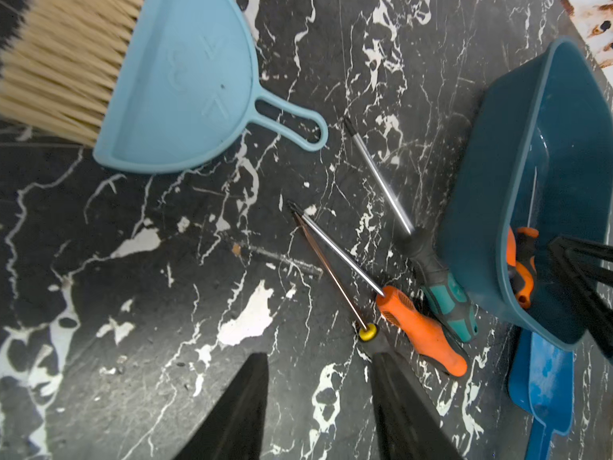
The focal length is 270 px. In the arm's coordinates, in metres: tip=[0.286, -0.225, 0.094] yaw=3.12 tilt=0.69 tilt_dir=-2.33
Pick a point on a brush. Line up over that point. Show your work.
Brush: pixel (65, 58)
Where the gripper would land: (257, 305)
Offset right in the image ≈ -0.092 m
Offset up in the image ≈ 0.121 m
Image right, in the arm's axes = (cos(yaw), sin(yaw)) = (cos(3.12), sin(3.12)) = (-1.000, 0.022)
Image up, in the arm's axes = (-sin(yaw), cos(yaw)) = (-0.022, -1.000)
Move = offset right × image right + offset up × image up = -0.092 × (-1.000, 0.022) + 0.121 × (-0.022, -1.000) = (0.089, -0.123) m
New position = tip + move = (0.286, -0.225) + (0.089, -0.123) = (0.375, -0.348) m
Length of the move = √(0.089² + (-0.123)²) = 0.152 m
Lined up to begin with (within 0.02 m)? 0.152 ≥ 0.02, so no
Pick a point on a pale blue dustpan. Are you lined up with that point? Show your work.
Pale blue dustpan: pixel (180, 87)
Where the gripper would land: (257, 305)
Offset right in the image ≈ -0.044 m
Offset up in the image ≈ 0.119 m
Image right, in the arm's axes = (cos(yaw), sin(yaw)) = (cos(3.12), sin(3.12)) = (-1.000, 0.022)
Image up, in the arm's axes = (-sin(yaw), cos(yaw)) = (-0.022, -1.000)
Move = offset right × image right + offset up × image up = -0.044 × (-1.000, 0.022) + 0.119 × (-0.022, -1.000) = (0.041, -0.120) m
New position = tip + move = (0.286, -0.225) + (0.041, -0.120) = (0.327, -0.345) m
Length of the move = √(0.041² + (-0.120)²) = 0.127 m
Lined up (within 0.02 m)? 0.127 ≥ 0.02, so no
